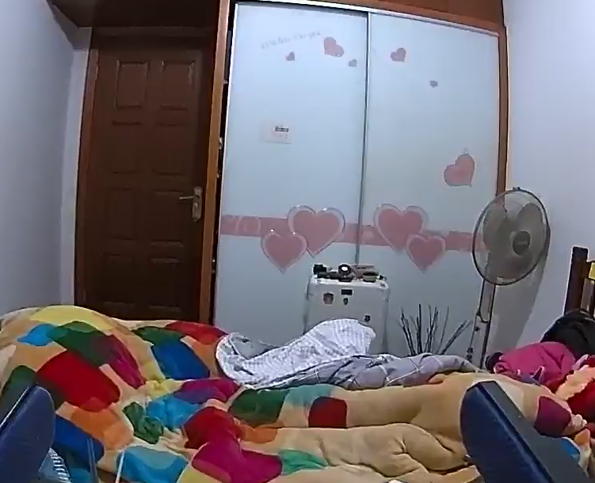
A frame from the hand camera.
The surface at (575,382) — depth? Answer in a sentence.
The distance between the lens and the surface at (575,382) is 1.14m.

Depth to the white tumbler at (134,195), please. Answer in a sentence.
I can't see the white tumbler here.

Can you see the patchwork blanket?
yes

